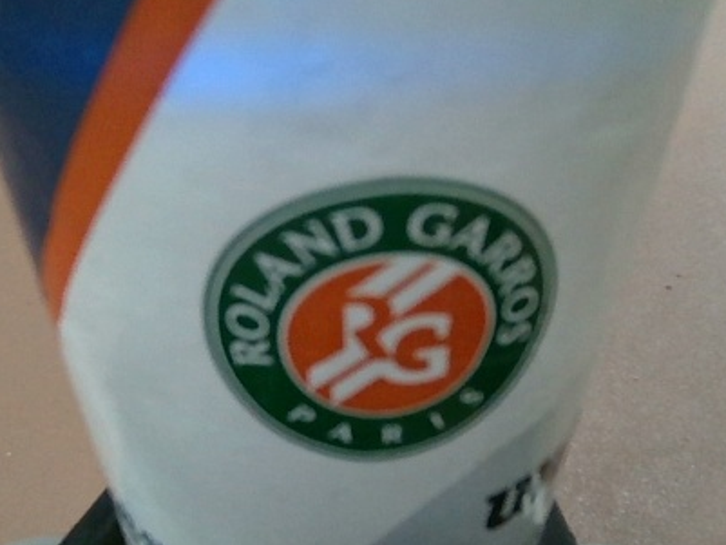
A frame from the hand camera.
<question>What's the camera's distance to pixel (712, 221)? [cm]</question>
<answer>Roughly 25.7 cm.</answer>
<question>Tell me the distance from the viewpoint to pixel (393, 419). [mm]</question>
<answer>It's about 69 mm away.</answer>
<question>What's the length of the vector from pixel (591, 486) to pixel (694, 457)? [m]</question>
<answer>About 0.030 m.</answer>
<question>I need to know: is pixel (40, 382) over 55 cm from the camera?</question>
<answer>Nope</answer>
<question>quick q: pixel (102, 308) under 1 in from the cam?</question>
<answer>Nope</answer>
